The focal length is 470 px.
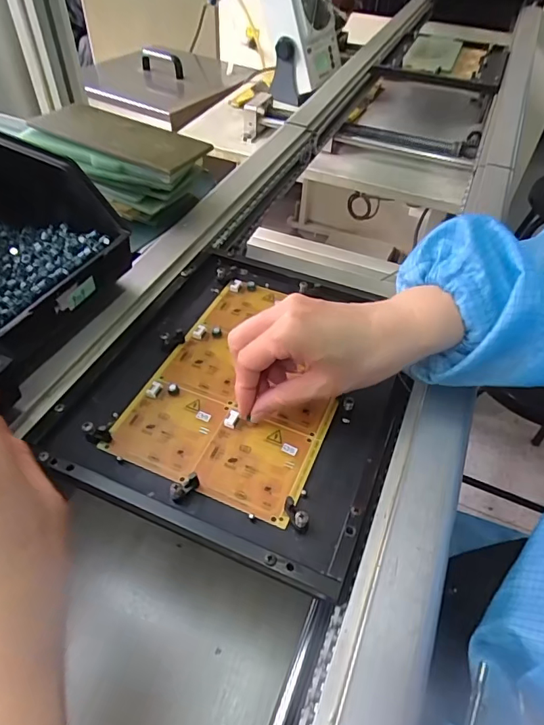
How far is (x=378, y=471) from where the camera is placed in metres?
0.32

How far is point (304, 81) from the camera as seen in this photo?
101.6 centimetres

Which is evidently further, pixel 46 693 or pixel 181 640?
pixel 181 640

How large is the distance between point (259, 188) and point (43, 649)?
53.7 cm

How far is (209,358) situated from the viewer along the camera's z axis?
0.39 m

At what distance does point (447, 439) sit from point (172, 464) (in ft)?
0.64

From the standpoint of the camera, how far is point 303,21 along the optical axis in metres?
0.96

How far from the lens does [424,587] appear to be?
26.1cm

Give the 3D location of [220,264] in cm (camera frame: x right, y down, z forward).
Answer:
(-5.1, -9.7, 46.7)

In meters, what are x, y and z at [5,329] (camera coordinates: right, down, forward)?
(-0.182, -0.023, 0.321)

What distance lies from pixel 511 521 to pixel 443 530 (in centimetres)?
95.9

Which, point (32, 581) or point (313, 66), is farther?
point (313, 66)

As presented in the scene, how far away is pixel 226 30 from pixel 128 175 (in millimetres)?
1392

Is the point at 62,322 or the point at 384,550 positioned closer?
the point at 384,550

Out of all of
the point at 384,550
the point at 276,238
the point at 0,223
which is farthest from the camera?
the point at 276,238

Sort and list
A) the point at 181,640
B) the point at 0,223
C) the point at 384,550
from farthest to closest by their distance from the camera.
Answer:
the point at 0,223, the point at 181,640, the point at 384,550

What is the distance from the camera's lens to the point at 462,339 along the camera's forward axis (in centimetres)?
30.8

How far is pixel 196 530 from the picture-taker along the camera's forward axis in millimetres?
287

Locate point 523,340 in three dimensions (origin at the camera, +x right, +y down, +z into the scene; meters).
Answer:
(0.159, -0.014, 0.298)

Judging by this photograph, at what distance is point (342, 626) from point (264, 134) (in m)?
0.89

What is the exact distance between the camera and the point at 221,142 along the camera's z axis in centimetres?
92.9

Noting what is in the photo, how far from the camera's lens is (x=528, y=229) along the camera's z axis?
130.9 cm

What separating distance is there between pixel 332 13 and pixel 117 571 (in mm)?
1097
